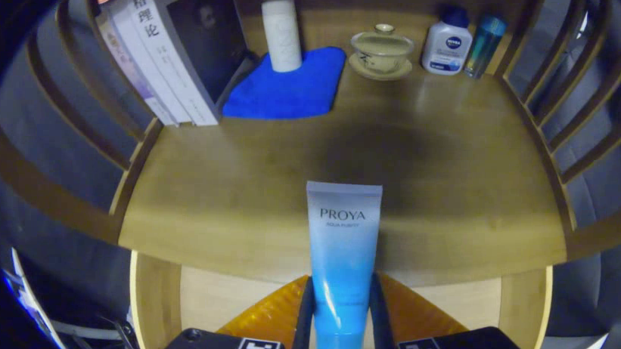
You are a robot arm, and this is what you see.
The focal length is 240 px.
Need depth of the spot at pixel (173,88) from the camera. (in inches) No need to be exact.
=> 9 in.
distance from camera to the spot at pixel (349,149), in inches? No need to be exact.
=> 10 in.
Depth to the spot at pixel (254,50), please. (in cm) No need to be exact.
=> 34 cm.
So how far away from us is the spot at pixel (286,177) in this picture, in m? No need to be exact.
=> 0.24 m.
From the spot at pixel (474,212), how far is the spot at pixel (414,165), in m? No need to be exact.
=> 0.08 m.
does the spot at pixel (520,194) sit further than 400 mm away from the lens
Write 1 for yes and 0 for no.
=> 0
